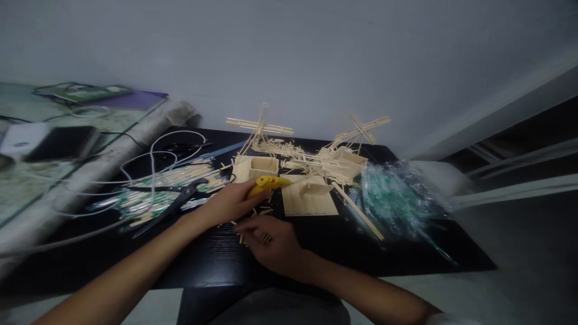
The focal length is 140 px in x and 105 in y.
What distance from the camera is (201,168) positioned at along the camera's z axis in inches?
17.35

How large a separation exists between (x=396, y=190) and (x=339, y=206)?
192 mm

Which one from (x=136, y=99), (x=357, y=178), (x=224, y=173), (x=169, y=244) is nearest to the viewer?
(x=169, y=244)

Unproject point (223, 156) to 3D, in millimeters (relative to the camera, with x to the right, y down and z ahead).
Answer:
(-204, -23, 501)

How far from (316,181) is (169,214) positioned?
40.2 cm

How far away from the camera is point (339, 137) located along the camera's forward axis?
0.52 meters

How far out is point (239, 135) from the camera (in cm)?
65.2

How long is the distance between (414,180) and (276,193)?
0.53 m

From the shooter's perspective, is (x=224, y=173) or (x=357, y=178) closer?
(x=224, y=173)

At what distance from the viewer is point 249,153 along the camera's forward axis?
1.771 ft

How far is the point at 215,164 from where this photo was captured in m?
0.47

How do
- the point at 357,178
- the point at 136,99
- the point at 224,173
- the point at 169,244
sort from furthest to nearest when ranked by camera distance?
the point at 136,99 > the point at 357,178 > the point at 224,173 > the point at 169,244

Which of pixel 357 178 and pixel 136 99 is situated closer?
pixel 357 178

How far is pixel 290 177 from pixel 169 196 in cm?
32.9

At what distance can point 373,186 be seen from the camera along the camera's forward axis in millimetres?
450

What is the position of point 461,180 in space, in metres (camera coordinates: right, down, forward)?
(1.308, 0.181, 1.047)

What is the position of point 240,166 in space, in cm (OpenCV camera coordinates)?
(-13.6, 2.2, 47.2)

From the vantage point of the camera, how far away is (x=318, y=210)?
0.40m

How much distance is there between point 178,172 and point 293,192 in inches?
13.44

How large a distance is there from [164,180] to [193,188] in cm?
9.9

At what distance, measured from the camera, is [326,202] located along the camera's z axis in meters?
0.42

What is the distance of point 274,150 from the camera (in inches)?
22.22
